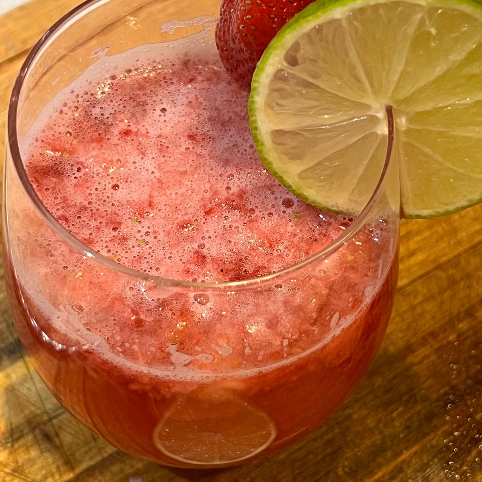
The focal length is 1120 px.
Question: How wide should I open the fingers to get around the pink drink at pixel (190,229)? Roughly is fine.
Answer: 0.09 meters.

